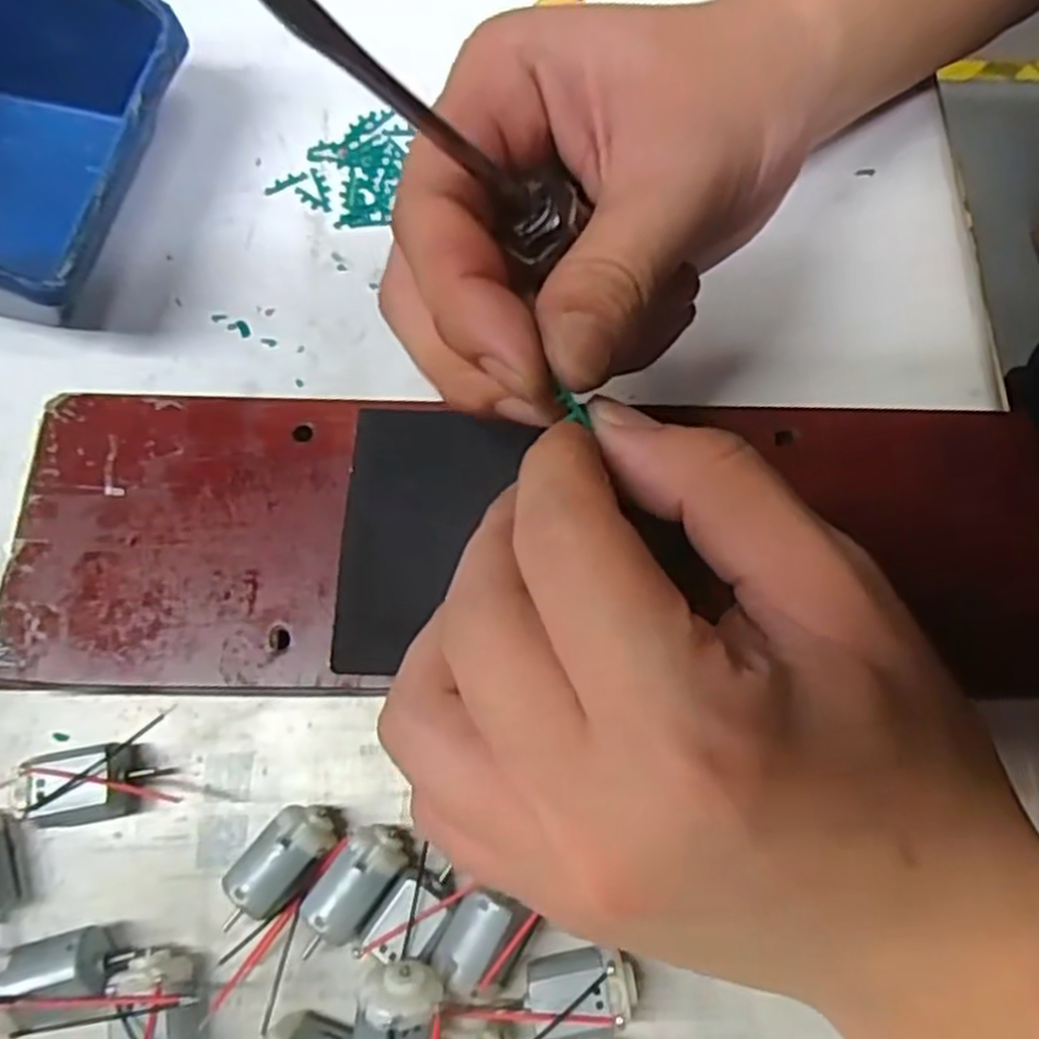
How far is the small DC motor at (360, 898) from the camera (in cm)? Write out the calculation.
Edges: (396, 827), (303, 956)
Actual size ≈ 4.3 cm
Size in the image = √((396 - 303)² + (956 - 827)²) = 159 px
Focal length ≈ 800 px
Distance = focal length × actual size / size in the image = 800 × 4.3 / 159 = 21.6 cm
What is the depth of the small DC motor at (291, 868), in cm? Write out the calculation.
Edges: (331, 808), (225, 931)
Actual size ≈ 4.4 cm
Size in the image = √((331 - 225)² + (931 - 808)²) = 162 px
Distance = focal length × actual size / size in the image = 800 × 4.4 / 162 = 21.7 cm
